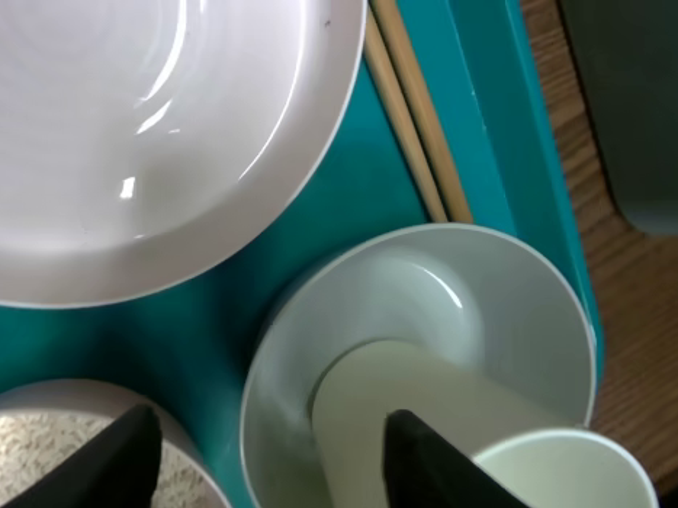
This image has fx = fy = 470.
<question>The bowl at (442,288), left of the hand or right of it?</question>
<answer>Right, no doubt.</answer>
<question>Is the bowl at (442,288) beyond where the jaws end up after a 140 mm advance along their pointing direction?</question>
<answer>Nope.</answer>
